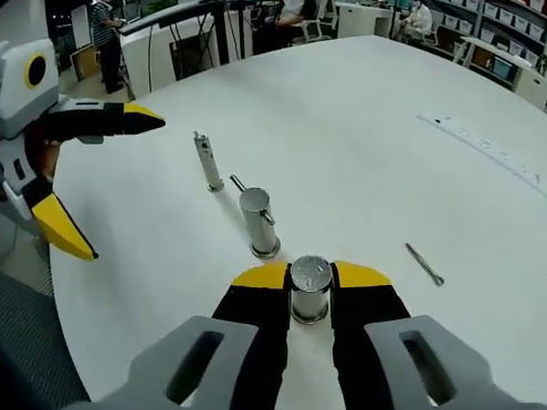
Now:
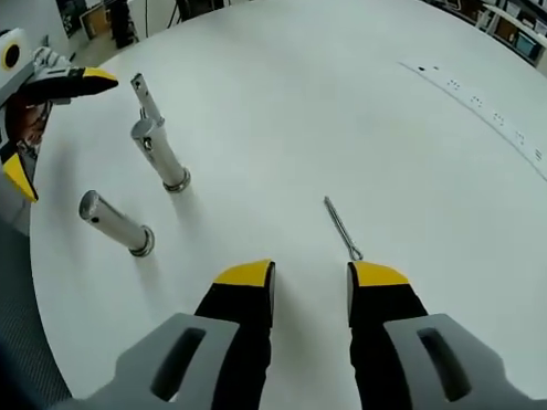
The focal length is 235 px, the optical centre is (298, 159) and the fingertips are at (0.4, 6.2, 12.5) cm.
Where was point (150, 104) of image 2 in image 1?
[208, 161]
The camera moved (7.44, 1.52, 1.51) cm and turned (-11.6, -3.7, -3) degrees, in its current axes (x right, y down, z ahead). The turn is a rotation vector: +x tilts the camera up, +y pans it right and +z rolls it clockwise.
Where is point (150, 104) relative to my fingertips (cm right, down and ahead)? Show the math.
Match in image 1: (208, 161)
Lens distortion: too large to triangulate
Depth ≈ 19.8 cm
Right of the camera ≈ -14.9 cm
Down from the camera ≈ -5.6 cm
Offset = (right, down, depth) - fingertips = (-14.9, -5.6, 19.8) - (0.4, 6.2, 12.5) = (-15.3, -11.8, 7.3) cm
Between the fingers? no
